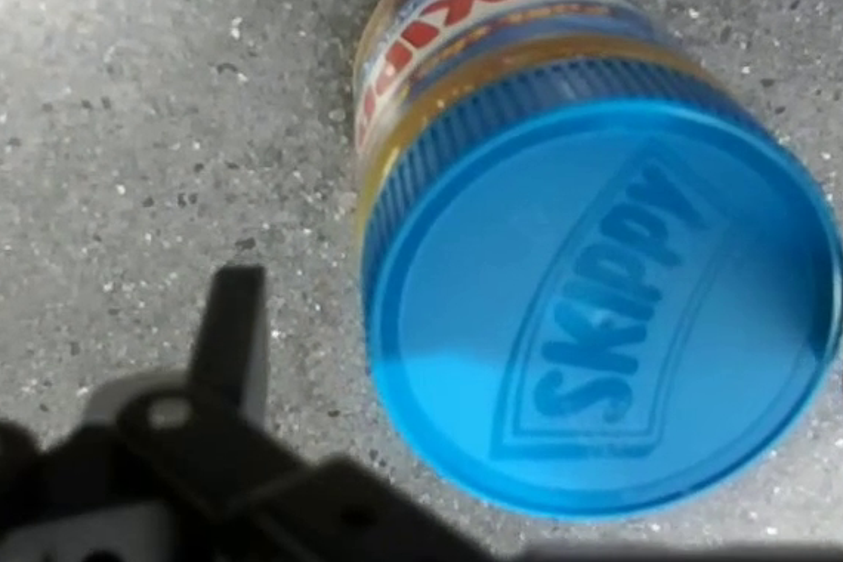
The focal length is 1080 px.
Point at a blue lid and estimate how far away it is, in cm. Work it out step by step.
Position in the image: (608, 266)
Opposite edges: (604, 59), (604, 515)
Apparent size = 515 − 59 = 456 px
Real size ≈ 7.1 cm
Depth = focal length × real size / apparent size = 1080 × 7.1 / 456 = 16.8 cm
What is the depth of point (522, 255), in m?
0.154
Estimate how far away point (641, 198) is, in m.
0.151
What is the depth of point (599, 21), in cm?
18.2
